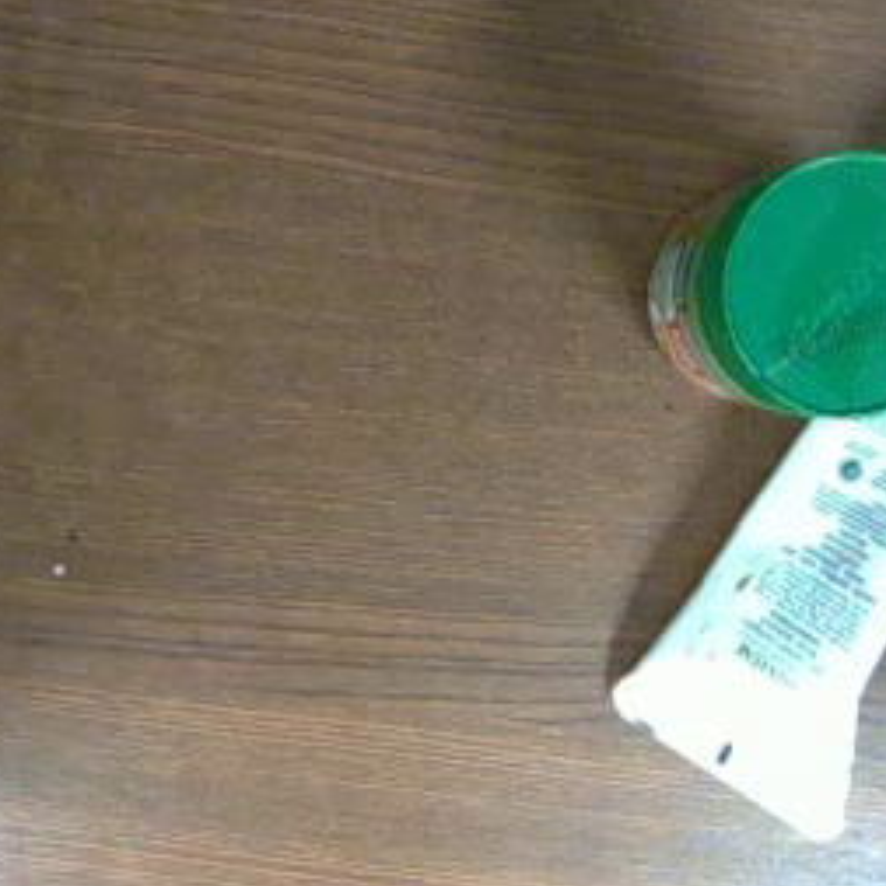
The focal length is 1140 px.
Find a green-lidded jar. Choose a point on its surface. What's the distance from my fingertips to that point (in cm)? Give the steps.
Where the fingertips would meet: pixel (362, 856), depth ≈ 9.5 cm
Green-lidded jar: pixel (824, 274), depth ≈ 27.6 cm
Forward = object depth − fingertip depth = 27.6 − 9.5 = 18.1 cm
Right of the fingertips ≈ 11.0 cm
Down from the fingertips ≈ -7.7 cm
Total distance = √(forward² + right² + down²) = √(18.1² + 11.0² + (-7.7)²) = 22.5 cm
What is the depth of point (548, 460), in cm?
36.6
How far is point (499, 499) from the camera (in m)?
0.368
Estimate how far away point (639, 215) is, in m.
0.357
